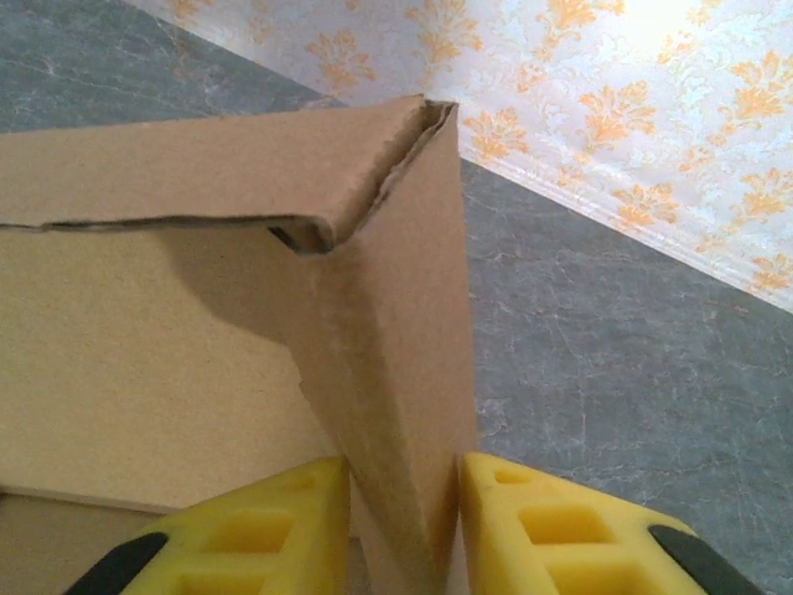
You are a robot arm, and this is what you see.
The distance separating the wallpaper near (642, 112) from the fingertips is 0.359 m.
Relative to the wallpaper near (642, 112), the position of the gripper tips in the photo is lower.
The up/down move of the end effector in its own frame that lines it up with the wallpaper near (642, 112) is 0.038 m up.
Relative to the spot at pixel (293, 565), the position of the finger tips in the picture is higher.
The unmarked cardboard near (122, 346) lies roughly 0.091 m from the fingertips.
